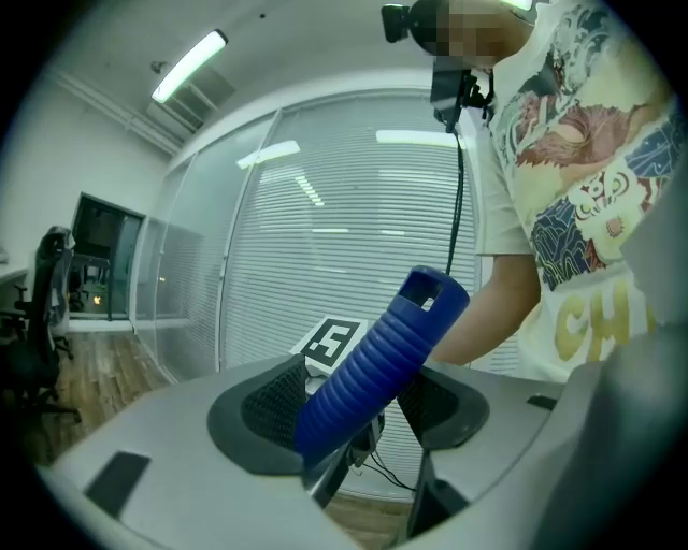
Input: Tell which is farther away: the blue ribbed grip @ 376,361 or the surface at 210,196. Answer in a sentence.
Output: Out of the blue ribbed grip @ 376,361 and the surface at 210,196, the one further from the camera is the surface at 210,196.
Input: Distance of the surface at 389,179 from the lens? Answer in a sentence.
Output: The depth at the surface at 389,179 is 28.1 inches.
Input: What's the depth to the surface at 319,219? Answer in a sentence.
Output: Along the camera's viewing axis, the surface at 319,219 is 30.3 inches out.
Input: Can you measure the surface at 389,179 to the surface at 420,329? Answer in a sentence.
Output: Measured in 3D, the distance from the surface at 389,179 to the surface at 420,329 is 32.6 inches.
